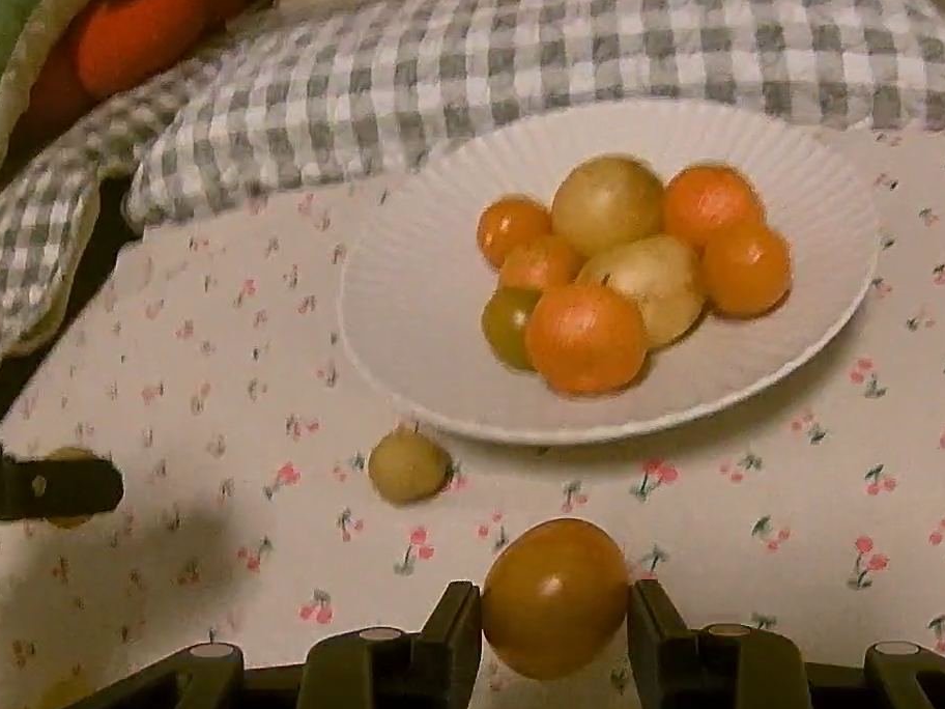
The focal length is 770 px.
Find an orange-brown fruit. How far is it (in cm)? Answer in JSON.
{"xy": [556, 615], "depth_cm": 13.6}
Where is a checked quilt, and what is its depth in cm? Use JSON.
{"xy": [611, 29], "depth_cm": 40.1}
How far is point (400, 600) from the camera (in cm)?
25.7
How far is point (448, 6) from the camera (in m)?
0.46
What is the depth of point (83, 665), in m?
0.27
